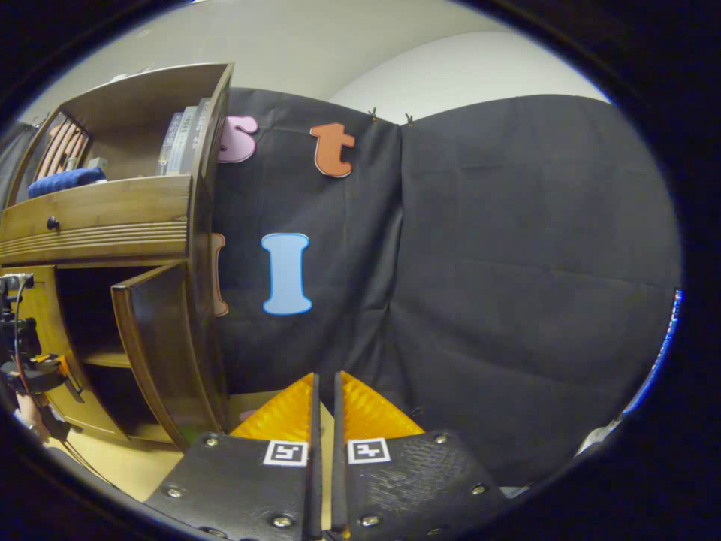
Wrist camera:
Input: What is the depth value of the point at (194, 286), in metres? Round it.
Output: 0.33
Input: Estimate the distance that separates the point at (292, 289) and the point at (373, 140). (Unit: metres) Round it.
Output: 0.79
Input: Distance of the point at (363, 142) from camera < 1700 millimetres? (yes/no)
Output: Yes.
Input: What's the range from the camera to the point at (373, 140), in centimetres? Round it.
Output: 91
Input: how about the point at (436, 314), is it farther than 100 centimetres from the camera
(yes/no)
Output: No.
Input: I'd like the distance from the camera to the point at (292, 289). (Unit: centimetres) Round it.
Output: 81
